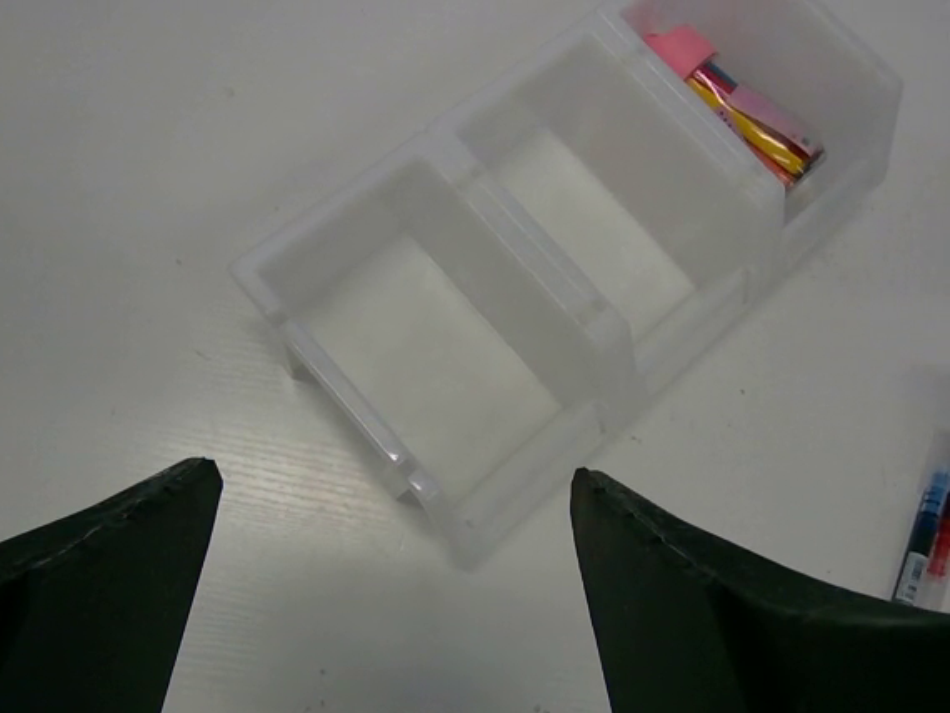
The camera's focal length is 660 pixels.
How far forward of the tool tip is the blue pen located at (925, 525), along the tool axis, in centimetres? About 11.4 centimetres.
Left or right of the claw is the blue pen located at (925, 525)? Right.
